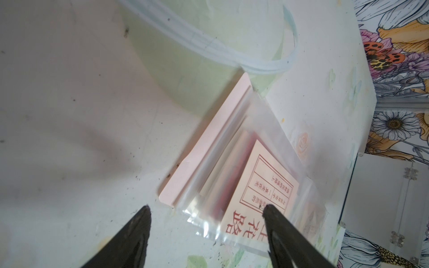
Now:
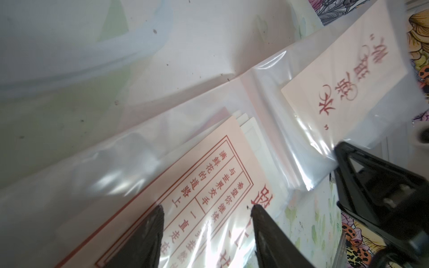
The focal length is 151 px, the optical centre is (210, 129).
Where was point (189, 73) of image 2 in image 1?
[292, 87]
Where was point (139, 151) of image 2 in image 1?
[266, 112]
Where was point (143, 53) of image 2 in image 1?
[281, 70]
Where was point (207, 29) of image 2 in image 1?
[306, 67]
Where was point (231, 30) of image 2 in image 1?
[316, 72]
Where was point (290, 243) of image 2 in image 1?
on the gripper
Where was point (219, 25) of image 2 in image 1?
[311, 67]
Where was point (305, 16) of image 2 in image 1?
[362, 80]
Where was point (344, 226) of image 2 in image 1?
out of view
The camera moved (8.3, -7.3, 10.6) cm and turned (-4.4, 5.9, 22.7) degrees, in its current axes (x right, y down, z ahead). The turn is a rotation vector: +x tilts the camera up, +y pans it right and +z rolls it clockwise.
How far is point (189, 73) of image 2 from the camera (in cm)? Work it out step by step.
Match in image 1: (292, 87)
Lens distortion: small
Corrected for the turn = (292, 87) rotated by (4.4, -5.9, -22.7) degrees = (251, 51)
Disparity in x = 251 - 189 = 62 px
Pixels from centre = 251 - 210 = 41 px
Depth = (focal length * move right - pixels from centre * move ahead) / disparity = (151 * 8.3 - 41 * 10.6) / 62 = (1253.3 - 434.6) / 62 = 818.7 / 62 = 13.2 cm
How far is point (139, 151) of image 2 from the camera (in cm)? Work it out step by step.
Match in image 1: (266, 112)
Lens distortion: small
Corrected for the turn = (266, 112) rotated by (4.4, -5.9, -22.7) degrees = (237, 84)
Disparity in x = 237 - 139 = 98 px
Pixels from centre = 237 - 210 = 27 px
Depth = (focal length * move right - pixels from centre * move ahead) / disparity = (151 * 8.3 - 27 * 10.6) / 98 = (1253.3 - 286.2) / 98 = 967.1 / 98 = 9.9 cm
